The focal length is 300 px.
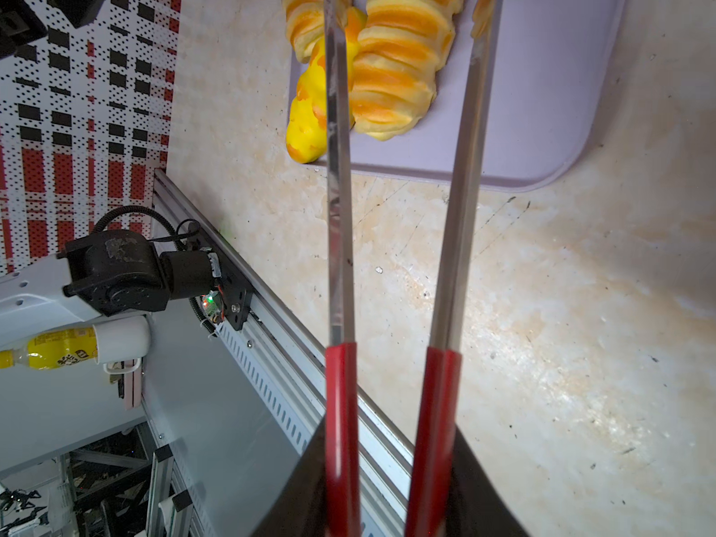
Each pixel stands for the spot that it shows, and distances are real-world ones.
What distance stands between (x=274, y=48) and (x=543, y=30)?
286mm

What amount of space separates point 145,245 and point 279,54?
26.2 cm

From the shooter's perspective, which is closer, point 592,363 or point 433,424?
point 433,424

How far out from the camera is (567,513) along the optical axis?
0.174 metres

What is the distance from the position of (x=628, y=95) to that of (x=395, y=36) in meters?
0.133

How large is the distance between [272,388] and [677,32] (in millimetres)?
444

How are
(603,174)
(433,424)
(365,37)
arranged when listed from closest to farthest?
1. (433,424)
2. (603,174)
3. (365,37)

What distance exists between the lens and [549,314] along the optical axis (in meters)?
0.172

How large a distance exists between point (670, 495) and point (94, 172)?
2.700 feet

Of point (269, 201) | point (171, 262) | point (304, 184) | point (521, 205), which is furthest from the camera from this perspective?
point (171, 262)

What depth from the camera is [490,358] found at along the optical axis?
0.653 feet

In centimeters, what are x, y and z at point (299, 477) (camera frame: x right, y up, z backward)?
(-1.2, -4.2, -6.7)

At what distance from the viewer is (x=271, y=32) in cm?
34.1

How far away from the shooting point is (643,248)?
0.139 metres

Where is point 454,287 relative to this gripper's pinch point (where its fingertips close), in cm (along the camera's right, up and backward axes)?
(1.4, 4.5, 2.9)

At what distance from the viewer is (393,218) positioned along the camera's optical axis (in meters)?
0.246

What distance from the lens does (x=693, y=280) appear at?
0.418ft

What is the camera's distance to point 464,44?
19.1cm

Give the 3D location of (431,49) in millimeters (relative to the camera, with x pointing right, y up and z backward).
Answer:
(47, 129, -183)

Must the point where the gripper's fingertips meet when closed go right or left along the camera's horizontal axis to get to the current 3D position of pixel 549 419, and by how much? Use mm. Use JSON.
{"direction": "right", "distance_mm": 111}

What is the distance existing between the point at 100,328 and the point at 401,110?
0.771 metres

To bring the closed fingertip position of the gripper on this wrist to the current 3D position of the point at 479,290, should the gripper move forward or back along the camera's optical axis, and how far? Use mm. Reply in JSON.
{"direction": "forward", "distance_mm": 105}

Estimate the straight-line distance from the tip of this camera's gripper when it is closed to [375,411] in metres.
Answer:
0.197

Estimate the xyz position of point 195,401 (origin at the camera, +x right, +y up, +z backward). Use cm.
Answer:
(-28.9, -22.6, -58.1)

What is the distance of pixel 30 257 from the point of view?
1.952 ft

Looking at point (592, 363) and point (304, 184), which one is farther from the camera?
point (304, 184)

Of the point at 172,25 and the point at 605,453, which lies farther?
the point at 172,25
